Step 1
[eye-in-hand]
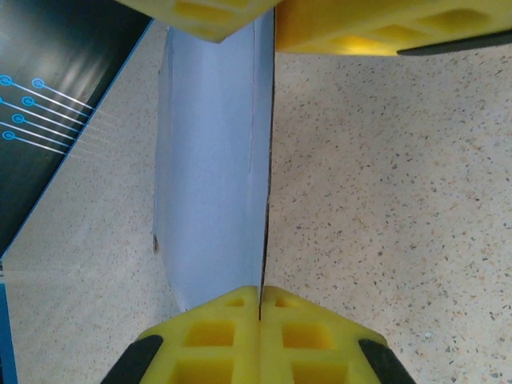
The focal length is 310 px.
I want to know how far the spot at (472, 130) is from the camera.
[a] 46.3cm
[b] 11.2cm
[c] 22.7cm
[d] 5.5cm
c
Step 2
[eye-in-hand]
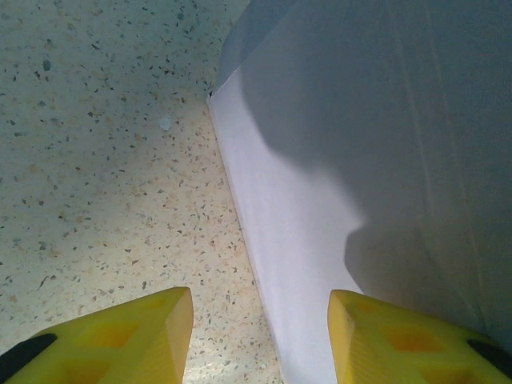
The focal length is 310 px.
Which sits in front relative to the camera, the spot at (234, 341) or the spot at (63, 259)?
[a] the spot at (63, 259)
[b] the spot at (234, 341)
a
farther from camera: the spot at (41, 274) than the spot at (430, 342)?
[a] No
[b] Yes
b
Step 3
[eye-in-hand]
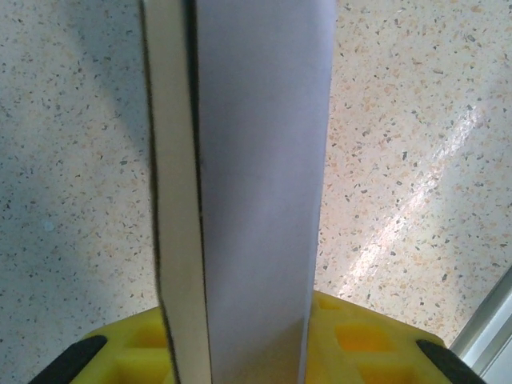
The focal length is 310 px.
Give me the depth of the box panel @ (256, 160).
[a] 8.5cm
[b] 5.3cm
b
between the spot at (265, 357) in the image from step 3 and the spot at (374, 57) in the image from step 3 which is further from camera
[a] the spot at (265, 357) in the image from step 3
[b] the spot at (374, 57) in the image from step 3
b
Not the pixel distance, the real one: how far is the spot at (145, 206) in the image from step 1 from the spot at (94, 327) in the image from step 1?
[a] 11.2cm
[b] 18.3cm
b
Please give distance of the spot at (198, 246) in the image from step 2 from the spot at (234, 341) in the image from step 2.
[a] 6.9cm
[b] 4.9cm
a
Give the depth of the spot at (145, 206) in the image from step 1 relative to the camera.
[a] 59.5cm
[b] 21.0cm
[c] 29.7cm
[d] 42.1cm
d
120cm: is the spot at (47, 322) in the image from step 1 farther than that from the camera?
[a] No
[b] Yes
a
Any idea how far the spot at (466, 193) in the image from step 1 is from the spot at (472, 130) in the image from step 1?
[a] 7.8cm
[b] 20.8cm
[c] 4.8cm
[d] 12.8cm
c
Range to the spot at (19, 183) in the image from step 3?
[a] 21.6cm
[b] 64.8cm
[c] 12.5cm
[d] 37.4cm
a
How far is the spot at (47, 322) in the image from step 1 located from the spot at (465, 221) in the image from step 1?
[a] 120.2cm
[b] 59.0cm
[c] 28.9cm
b
